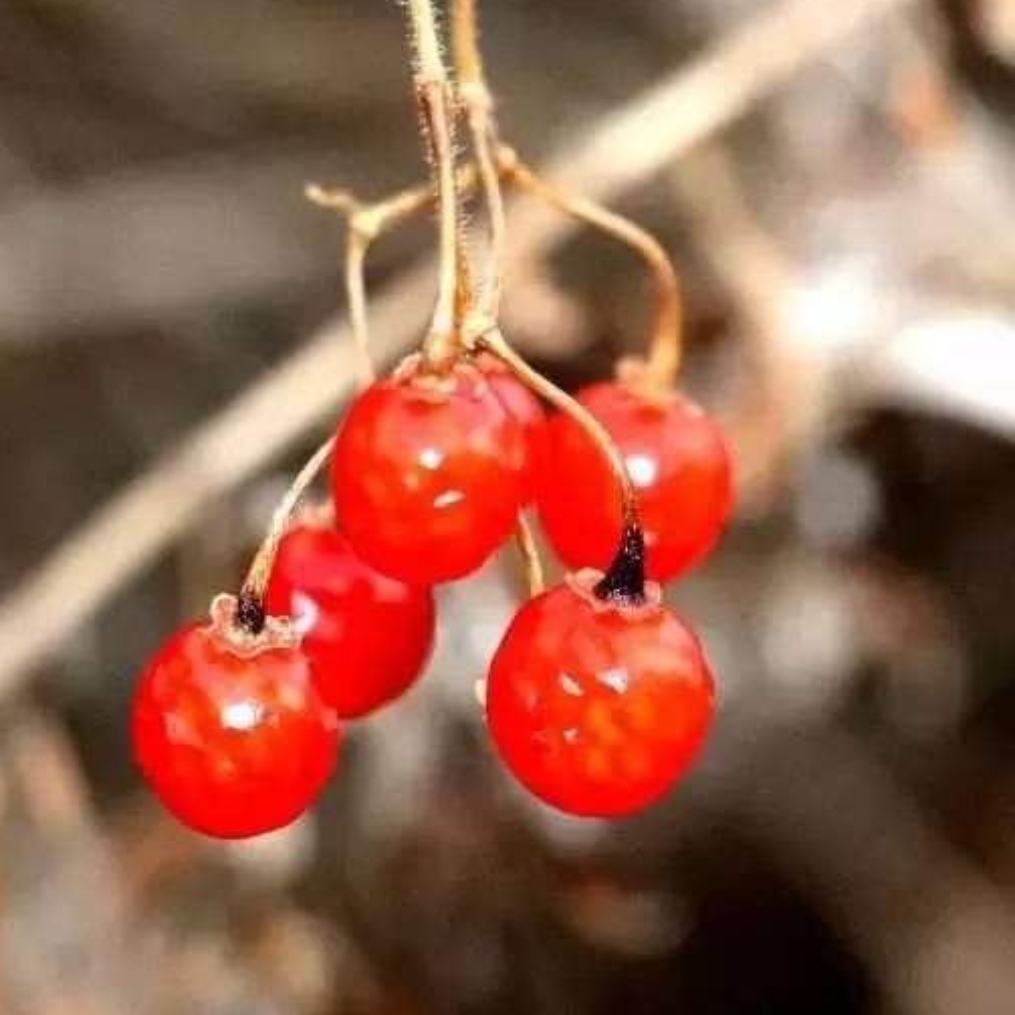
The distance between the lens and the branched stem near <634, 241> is 4.4 inches.
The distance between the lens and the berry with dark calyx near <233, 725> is 3.9 inches.
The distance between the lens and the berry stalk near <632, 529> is 3.9 inches.
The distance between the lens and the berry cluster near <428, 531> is 3.9 inches.
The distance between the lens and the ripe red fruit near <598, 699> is 3.9 inches.
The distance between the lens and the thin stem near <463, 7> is 4.1 inches.
